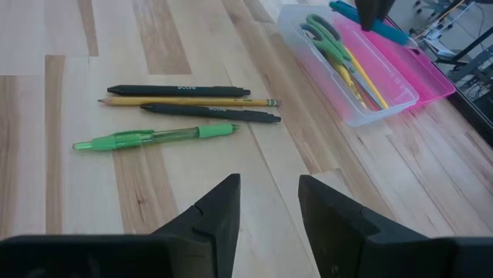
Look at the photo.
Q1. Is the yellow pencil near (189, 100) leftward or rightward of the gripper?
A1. left

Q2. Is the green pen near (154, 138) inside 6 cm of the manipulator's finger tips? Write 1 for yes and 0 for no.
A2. 0

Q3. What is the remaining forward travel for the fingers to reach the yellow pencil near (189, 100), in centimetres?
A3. 15.7

